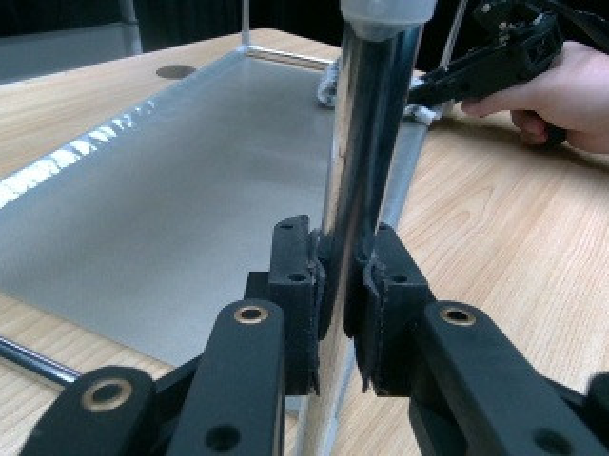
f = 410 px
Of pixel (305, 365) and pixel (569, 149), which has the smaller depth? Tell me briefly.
It looks like pixel (305, 365) is nearer.
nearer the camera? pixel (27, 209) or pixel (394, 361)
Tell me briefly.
It's pixel (394, 361).
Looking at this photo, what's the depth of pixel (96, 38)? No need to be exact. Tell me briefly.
The depth is 156 centimeters.
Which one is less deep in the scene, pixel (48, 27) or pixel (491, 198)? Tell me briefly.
That's pixel (491, 198).
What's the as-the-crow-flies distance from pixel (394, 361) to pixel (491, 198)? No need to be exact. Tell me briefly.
Approximately 29 centimeters.
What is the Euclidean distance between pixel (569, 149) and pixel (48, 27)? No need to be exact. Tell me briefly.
Best guess: 178 centimeters.
